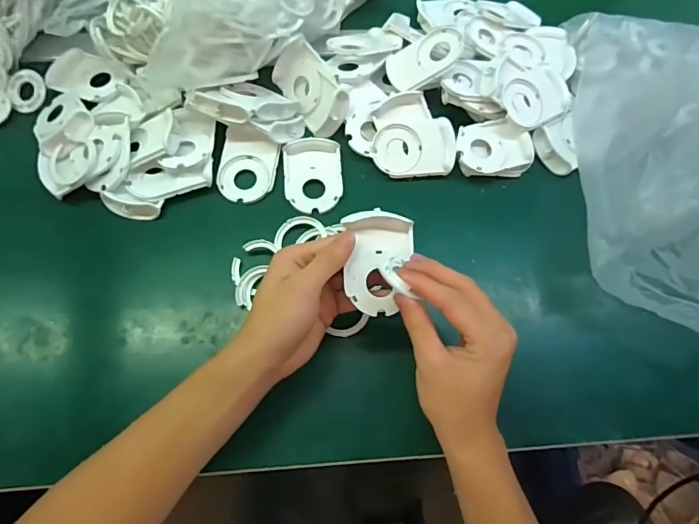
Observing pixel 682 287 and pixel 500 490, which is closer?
pixel 500 490

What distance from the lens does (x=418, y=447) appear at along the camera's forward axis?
1.172 feet

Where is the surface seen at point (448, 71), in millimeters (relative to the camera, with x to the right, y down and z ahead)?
(105, -201, 465)

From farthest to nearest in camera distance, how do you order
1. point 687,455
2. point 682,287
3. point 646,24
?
point 687,455 → point 646,24 → point 682,287

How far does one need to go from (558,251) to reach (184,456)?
0.37 m

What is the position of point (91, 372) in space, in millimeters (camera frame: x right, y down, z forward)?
(-222, 96, 401)

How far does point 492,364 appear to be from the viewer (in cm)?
29.2

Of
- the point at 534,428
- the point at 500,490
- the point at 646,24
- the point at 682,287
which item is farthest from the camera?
the point at 646,24

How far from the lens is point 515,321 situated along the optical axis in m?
0.41

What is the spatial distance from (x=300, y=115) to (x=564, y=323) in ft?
1.13

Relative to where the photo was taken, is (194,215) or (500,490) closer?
(500,490)

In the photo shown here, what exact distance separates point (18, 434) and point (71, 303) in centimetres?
11.2

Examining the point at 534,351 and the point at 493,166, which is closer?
the point at 534,351

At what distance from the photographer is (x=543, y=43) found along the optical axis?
1.682ft

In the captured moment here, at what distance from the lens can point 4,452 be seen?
1.231ft

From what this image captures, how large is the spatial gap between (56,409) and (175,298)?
129 millimetres

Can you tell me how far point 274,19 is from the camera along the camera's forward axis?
45.8cm

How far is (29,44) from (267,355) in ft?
1.54

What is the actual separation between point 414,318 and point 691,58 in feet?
1.17

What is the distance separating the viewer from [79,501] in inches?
11.91

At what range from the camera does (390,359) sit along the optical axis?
0.39 m

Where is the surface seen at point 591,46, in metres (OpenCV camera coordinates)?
(0.280, -0.249, 0.497)

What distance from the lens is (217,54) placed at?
0.45 meters
